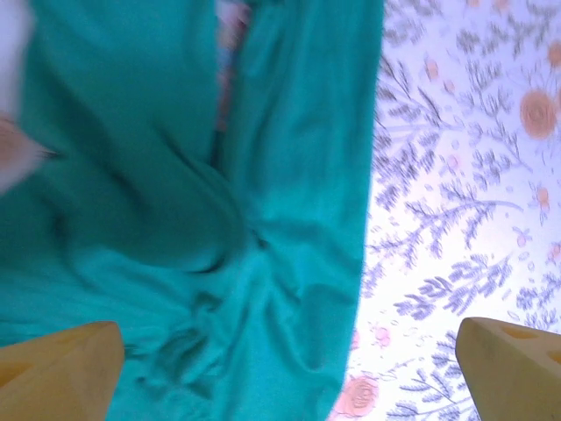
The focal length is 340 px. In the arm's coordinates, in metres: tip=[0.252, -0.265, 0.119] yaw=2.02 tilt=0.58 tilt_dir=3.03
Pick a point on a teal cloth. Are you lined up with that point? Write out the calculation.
Teal cloth: at (216, 246)
Going straight down, the gripper lands at: (229, 280)
Gap right in the picture ≈ -0.007 m
Gap up in the picture ≈ 0.019 m
Picture right, in the arm's axes = (cos(yaw), sin(yaw)) = (cos(2.02), sin(2.02)) = (-0.434, 0.901)
Picture up, in the arm's axes = (-sin(yaw), cos(yaw)) = (-0.901, -0.434)
Move = gap right * picture right + gap up * picture up = -0.007 * (-0.434, 0.901) + 0.019 * (-0.901, -0.434) = (-0.014, -0.015) m
New position = tip + move = (0.252, -0.265) + (-0.014, -0.015) = (0.238, -0.280) m
Distance to move = sqrt((-0.014)^2 + (-0.015)^2) = 0.021 m
Lined up (within 0.02 m)? 0.021 >= 0.02, so no
